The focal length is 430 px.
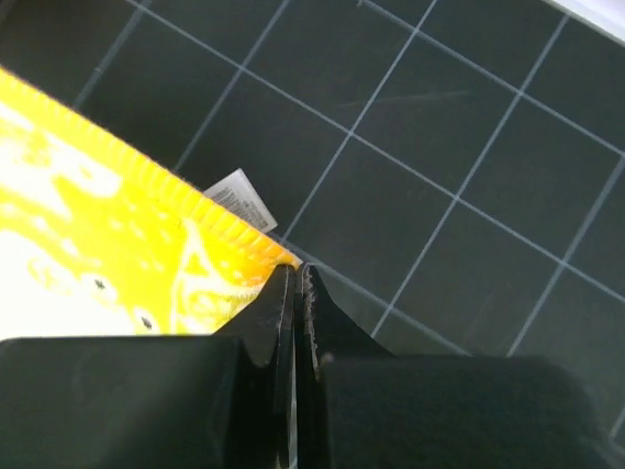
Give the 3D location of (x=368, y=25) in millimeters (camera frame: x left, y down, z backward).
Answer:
(-49, -182, -370)

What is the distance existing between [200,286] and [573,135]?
35.3 centimetres

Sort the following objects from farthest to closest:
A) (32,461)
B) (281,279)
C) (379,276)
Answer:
(379,276)
(281,279)
(32,461)

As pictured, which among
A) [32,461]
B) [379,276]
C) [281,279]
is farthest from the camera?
[379,276]

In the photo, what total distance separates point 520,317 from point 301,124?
24.4 centimetres

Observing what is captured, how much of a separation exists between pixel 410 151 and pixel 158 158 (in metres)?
0.21

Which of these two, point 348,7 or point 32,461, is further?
point 348,7

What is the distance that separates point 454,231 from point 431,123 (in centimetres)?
9.4

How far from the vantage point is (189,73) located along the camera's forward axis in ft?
1.20

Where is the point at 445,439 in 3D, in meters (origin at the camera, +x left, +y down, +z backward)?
(-0.009, 0.014, -0.030)

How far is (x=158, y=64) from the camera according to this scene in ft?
1.19

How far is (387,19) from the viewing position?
370 mm

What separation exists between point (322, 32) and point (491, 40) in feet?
0.48

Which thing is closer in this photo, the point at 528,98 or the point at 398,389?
the point at 398,389

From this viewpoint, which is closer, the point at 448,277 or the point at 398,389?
the point at 398,389

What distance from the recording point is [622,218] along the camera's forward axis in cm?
36.7

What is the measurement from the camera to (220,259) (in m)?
0.15

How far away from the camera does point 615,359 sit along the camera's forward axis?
36.0 cm

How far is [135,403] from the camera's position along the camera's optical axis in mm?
31

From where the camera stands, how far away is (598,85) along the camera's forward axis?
37.2 centimetres

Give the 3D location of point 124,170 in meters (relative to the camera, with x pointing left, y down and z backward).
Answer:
(0.062, -0.021, -0.139)

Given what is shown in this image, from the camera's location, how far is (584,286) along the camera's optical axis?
14.28 inches

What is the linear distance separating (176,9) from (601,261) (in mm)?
424
